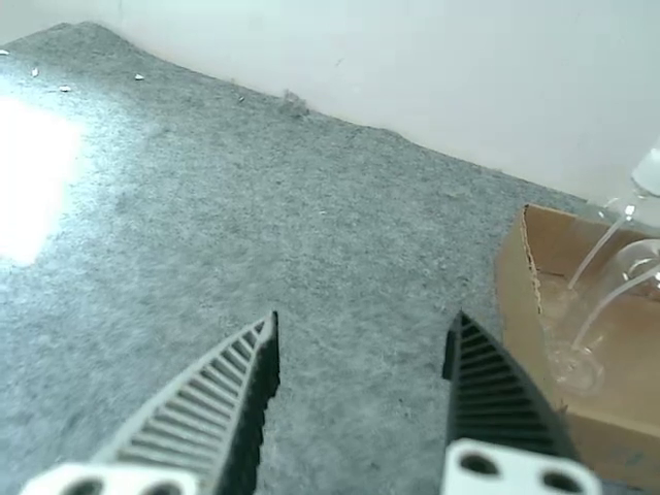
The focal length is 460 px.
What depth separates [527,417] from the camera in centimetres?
8.8

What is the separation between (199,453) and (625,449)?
21.4 centimetres

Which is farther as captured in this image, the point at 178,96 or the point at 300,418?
the point at 178,96

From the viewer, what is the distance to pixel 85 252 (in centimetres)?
29.5

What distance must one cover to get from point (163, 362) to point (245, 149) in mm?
214

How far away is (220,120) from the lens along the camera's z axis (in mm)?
430

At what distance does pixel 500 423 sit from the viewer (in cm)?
8.8

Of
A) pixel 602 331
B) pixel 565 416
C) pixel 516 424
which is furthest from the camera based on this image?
pixel 602 331

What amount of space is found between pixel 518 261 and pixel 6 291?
306 millimetres

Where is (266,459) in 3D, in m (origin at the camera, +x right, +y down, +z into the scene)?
(-0.030, 0.099, 0.222)

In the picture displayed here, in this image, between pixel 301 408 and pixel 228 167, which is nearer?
pixel 301 408

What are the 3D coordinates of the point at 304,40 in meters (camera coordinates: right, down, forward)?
(-0.023, -0.196, 0.437)

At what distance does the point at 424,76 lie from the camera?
42.0 cm

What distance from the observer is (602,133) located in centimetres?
40.0

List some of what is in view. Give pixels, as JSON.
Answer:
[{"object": "capped bottle", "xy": [608, 299]}]

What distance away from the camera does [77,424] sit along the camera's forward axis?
220 millimetres

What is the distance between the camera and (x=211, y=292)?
0.287m

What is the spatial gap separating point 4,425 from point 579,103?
449 millimetres
